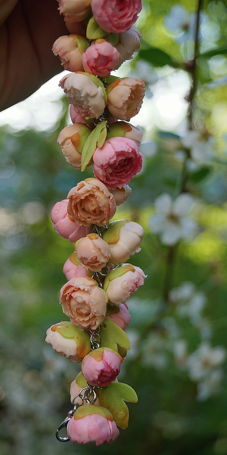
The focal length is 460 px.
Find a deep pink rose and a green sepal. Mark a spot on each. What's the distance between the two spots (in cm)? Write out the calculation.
Deep pink rose: pixel (117, 162), depth ≈ 16.0 cm
Green sepal: pixel (93, 143), depth ≈ 16.5 cm
Offset across the image ≈ 1.1 cm
Depth offset = 16.5 - 16.0 = 0.5 cm
Distance = √(offset across the image² + depth offset²) = √(1.1² + 0.5²) = 1.2 cm
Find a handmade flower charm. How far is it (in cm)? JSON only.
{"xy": [84, 302], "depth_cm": 16.0}
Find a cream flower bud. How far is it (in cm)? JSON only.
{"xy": [123, 240], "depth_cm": 16.9}
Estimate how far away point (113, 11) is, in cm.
15.8
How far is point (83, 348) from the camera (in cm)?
16.7
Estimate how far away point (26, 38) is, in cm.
24.4
